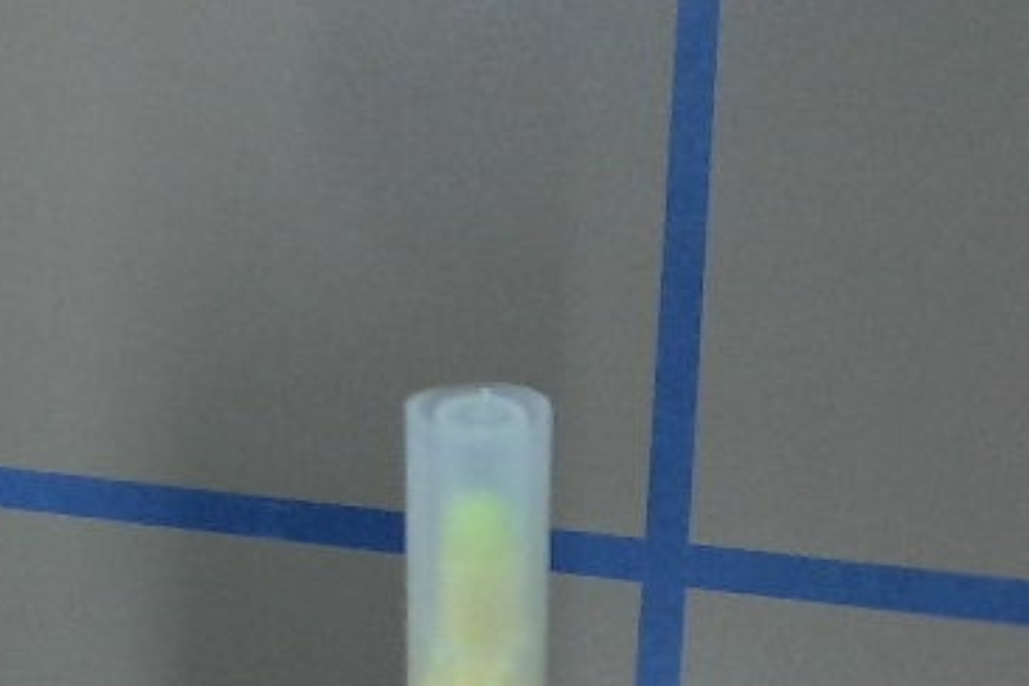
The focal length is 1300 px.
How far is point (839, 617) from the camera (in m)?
0.297
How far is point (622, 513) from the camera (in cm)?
30.6
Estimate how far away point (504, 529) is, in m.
0.149
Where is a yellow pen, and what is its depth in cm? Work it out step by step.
Location: (479, 442)
Opposite edges: (409, 618), (544, 618)
Apparent span = 544 − 409 = 135 px
True span ≈ 1.6 cm
Distance = focal length × true span / apparent span = 1300 × 1.6 / 135 = 15.4 cm
